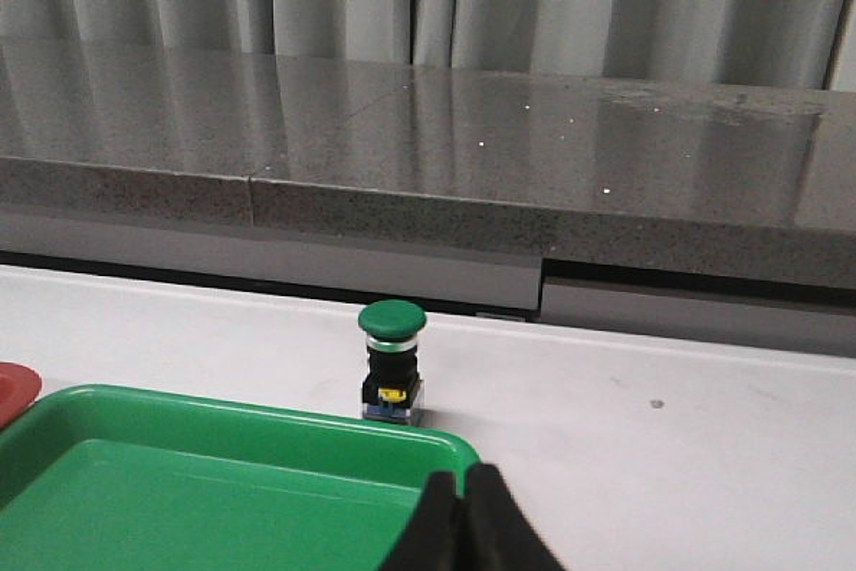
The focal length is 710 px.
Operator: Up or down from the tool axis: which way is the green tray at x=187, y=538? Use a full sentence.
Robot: In the gripper's frame, the vertical direction toward the green tray at x=187, y=538 is down.
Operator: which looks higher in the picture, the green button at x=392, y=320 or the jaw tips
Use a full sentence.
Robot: The green button at x=392, y=320 is higher in the picture.
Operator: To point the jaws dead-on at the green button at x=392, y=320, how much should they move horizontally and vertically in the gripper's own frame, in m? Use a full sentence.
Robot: To center the green button at x=392, y=320 on the tool axis, the gripper moves 0.040 m to the left and 0.062 m down.
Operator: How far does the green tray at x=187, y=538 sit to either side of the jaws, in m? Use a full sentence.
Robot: The horizontal offset in the image from the tool tip to the green tray at x=187, y=538 is 0.134 m to the left.
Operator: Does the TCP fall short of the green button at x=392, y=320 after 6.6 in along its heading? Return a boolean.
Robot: true
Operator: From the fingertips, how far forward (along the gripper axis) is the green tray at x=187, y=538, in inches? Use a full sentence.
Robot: The axial distance from the jaws to the green tray at x=187, y=538 is 7.4 in.
